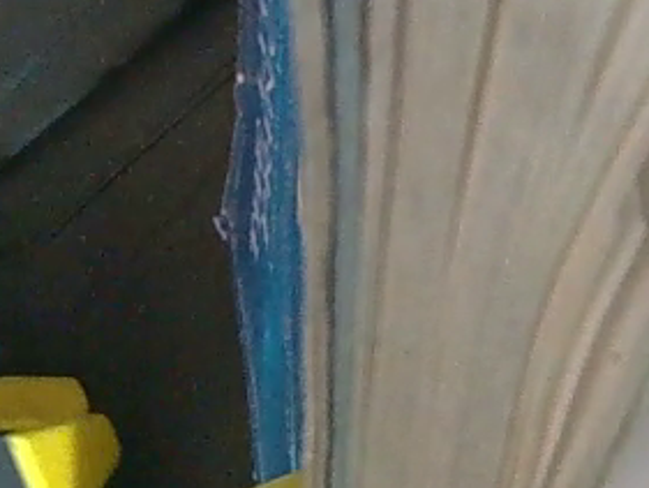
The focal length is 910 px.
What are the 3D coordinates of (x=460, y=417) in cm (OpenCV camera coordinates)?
(0.8, 1.0, 5.4)

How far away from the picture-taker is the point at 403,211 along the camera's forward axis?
0.168ft

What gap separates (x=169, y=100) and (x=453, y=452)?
0.240 meters

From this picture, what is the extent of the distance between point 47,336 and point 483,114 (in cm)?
32.6

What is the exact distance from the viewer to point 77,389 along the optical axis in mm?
342

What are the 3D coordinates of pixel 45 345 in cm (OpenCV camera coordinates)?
(-10.6, 3.8, 35.5)

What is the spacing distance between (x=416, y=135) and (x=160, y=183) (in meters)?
0.250

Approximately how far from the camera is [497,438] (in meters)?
0.054

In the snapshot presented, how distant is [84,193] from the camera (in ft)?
1.047

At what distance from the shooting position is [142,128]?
0.291m

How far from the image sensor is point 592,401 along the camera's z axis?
54mm

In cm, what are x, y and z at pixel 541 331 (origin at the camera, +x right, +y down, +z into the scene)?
(1.3, 0.5, 5.3)

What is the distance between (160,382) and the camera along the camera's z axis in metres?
0.308

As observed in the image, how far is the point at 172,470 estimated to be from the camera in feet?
1.009

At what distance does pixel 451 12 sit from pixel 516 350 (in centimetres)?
2.0

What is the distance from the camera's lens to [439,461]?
0.054 metres
